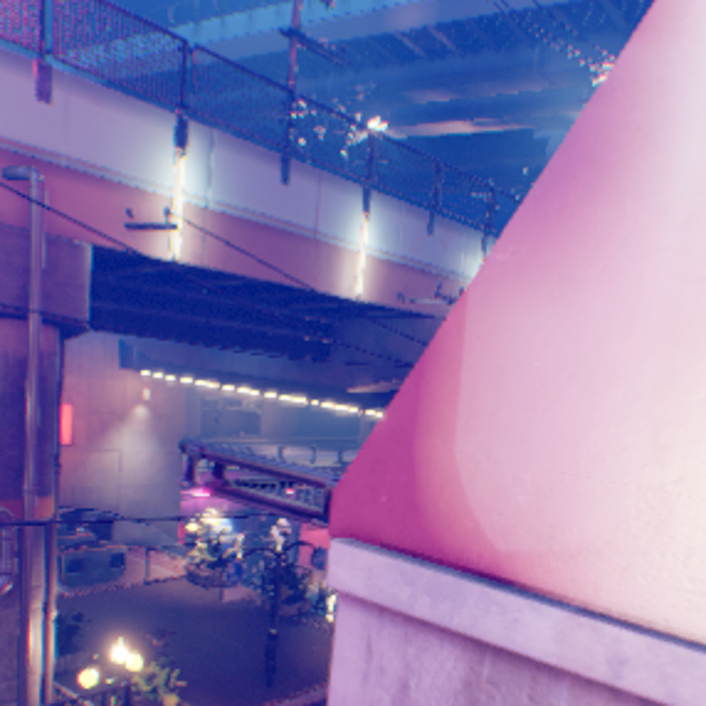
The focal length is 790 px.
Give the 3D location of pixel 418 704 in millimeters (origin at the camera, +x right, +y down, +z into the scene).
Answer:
(240, 1307, 2750)

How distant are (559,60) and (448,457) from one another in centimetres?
4290

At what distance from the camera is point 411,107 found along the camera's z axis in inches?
2180

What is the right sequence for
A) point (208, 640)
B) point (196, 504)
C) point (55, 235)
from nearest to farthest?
point (55, 235) < point (208, 640) < point (196, 504)

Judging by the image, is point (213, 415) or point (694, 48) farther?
point (213, 415)

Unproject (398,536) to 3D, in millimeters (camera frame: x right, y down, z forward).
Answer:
(177, 696, 2905)

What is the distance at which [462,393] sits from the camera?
9.07ft

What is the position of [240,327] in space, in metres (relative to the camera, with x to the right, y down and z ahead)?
(-2.71, -0.48, 21.21)

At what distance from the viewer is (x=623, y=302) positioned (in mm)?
2389

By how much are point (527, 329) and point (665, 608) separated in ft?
3.29

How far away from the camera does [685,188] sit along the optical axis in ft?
7.53

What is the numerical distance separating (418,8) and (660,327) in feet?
147

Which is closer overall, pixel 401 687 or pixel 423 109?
pixel 401 687

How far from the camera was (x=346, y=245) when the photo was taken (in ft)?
63.5

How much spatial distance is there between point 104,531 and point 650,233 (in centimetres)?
2901

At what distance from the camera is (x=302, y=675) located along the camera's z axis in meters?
18.6

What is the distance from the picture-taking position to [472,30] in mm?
42491

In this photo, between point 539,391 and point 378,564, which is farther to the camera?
point 378,564

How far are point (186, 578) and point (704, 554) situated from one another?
84.5 ft

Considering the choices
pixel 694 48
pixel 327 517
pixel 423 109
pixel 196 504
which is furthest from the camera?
pixel 423 109

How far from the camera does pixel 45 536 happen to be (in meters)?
13.8

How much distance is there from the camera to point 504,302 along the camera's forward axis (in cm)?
268

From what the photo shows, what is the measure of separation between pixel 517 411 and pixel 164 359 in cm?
2794
